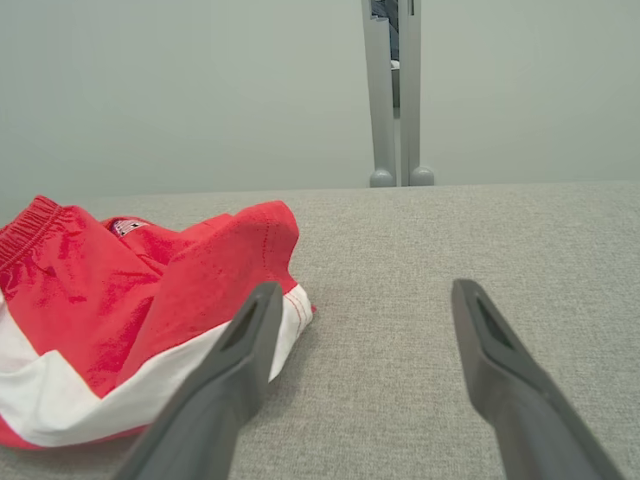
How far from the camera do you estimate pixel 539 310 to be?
24.8 centimetres

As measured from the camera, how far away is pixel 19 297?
273 mm

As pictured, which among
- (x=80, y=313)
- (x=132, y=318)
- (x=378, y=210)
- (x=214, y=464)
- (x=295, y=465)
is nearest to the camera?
(x=214, y=464)

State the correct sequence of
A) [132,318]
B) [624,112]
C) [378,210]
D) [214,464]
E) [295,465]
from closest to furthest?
[214,464] → [295,465] → [132,318] → [378,210] → [624,112]

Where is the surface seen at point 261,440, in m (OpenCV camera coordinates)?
(-0.028, 0.097, 0.204)

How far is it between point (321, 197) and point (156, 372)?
0.265 m

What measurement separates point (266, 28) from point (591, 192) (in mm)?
499

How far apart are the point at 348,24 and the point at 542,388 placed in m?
0.643

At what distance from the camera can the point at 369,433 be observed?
0.652 feet

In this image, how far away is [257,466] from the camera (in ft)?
0.638

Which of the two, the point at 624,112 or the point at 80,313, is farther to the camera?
the point at 624,112

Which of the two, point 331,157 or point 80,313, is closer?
point 80,313

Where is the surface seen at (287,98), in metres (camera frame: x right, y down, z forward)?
(-0.050, -0.225, 0.694)

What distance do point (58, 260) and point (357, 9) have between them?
51.7 centimetres

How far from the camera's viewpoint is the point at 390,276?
29.1cm

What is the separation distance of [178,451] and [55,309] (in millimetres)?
242

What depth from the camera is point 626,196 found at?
1.162 ft

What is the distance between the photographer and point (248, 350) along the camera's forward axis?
0.286 feet

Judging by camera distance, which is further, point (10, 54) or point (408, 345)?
point (10, 54)

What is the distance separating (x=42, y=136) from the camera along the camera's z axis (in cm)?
81.1

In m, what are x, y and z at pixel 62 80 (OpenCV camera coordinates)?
(-0.426, -0.266, 0.743)

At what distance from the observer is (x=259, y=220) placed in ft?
0.712

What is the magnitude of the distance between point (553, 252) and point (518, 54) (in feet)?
1.385
